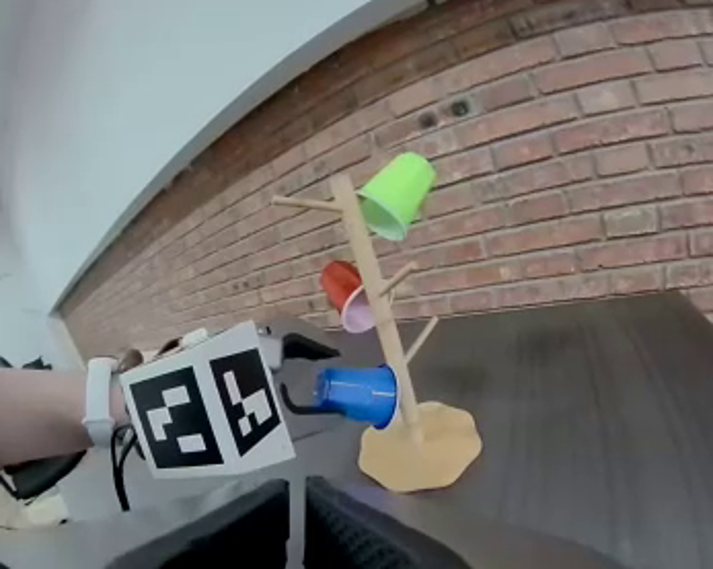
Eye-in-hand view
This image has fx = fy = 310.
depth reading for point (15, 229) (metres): 2.415
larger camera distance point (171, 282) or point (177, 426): point (171, 282)
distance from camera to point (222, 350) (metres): 0.146
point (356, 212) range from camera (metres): 0.314
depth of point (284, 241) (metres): 0.942
